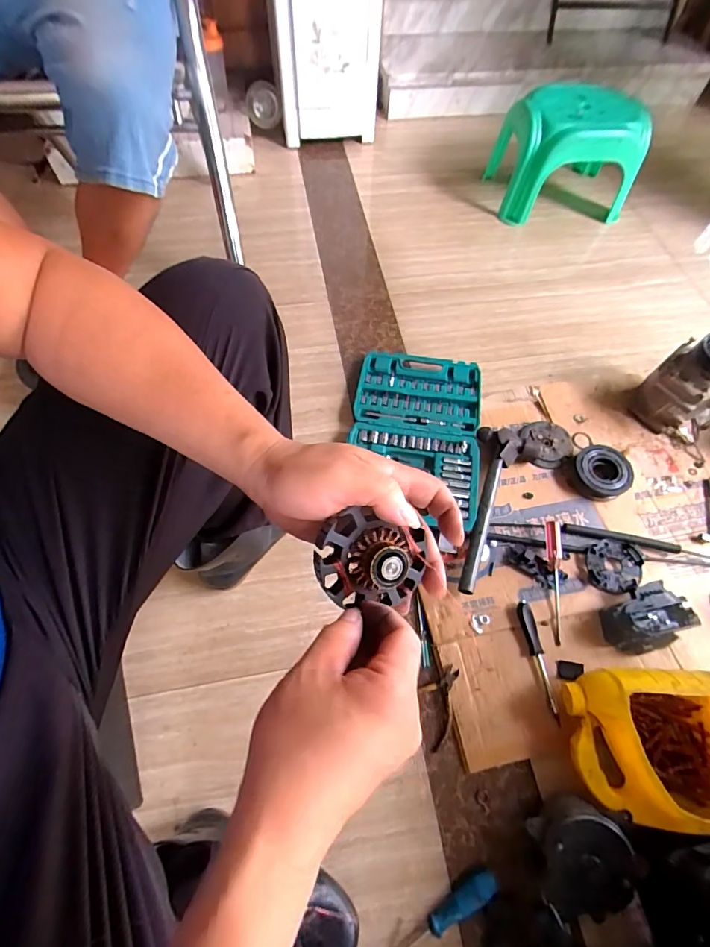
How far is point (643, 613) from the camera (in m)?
0.640
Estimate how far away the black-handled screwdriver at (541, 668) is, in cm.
65.4
